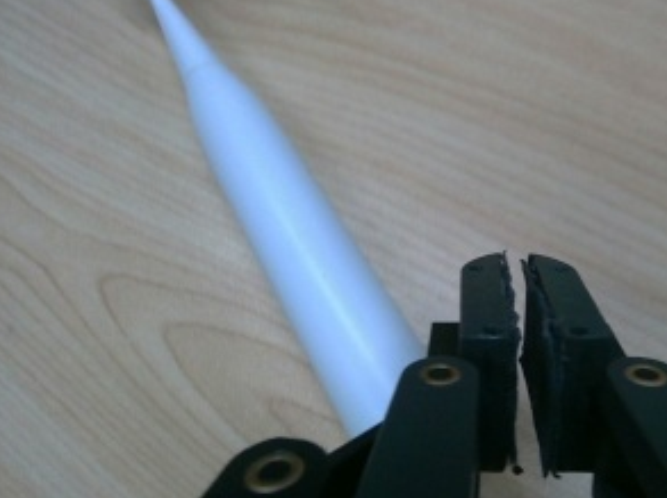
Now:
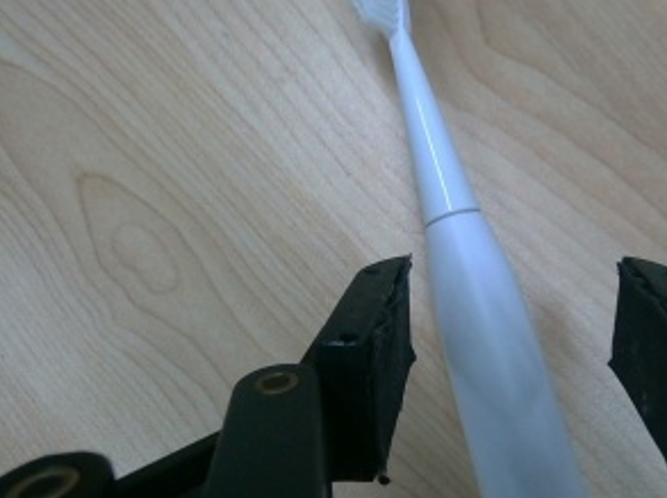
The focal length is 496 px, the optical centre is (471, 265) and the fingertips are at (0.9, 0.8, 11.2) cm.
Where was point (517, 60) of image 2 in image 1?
[264, 2]
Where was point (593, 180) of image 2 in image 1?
[333, 53]
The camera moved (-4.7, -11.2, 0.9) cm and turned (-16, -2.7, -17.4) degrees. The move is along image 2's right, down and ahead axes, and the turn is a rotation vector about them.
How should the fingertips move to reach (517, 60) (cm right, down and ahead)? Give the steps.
Match in image 1: (264, 2)
Lens distortion: small
Corrected for the turn = (264, 2) rotated by (16, 2.7, 17.4) degrees = (375, -268)
Parallax in y = -268 − 60 = -328 px
Pixels from centre = -268 − 265 = -533 px
Depth = (focal length × move down − pixels from centre × move ahead) ÷ parallax = (496 × (-11.2) − (-533) × 0.9) ÷ (-328) = (-5555.2 − (-479.7)) ÷ (-328) = -5075.5 ÷ (-328) = 15.5 cm
Right of the camera = (x − centre x) × depth ÷ focal length = (517 − 471) × 15.5 ÷ 496 = 1.4 cm
Down from the camera = (y − centre y) × depth ÷ focal length = (60 − 265) × 15.5 ÷ 496 = -6.4 cm
Offset = (right, down, depth) − fingertips = (1.4, -6.4, 15.5) − (0.9, 0.8, 11.2) = (0.5, -7.2, 4.3) cm
Is that point where the fingertips would close? no
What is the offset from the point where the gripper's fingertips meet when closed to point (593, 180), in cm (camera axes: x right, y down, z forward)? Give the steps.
Match in image 1: (333, 53)
Lens distortion: small
Corrected for the turn = (333, 53) rotated by (16, 2.7, 17.4) degrees = (439, -170)
Parallax in y = -170 − 180 = -350 px
Pixels from centre = -170 − 265 = -435 px
Depth = (focal length × move down − pixels from centre × move ahead) ÷ parallax = (496 × (-11.2) − (-435) × 0.9) ÷ (-350) = (-5555.2 − (-391.5)) ÷ (-350) = -5163.7 ÷ (-350) = 14.8 cm
Right of the camera = (x − centre x) × depth ÷ focal length = (593 − 471) × 14.8 ÷ 496 = 3.6 cm
Down from the camera = (y − centre y) × depth ÷ focal length = (180 − 265) × 14.8 ÷ 496 = -2.5 cm
Offset = (right, down, depth) − fingertips = (3.6, -2.5, 14.8) − (0.9, 0.8, 11.2) = (2.7, -3.3, 3.6) cm
Is that point where the fingertips would close? no
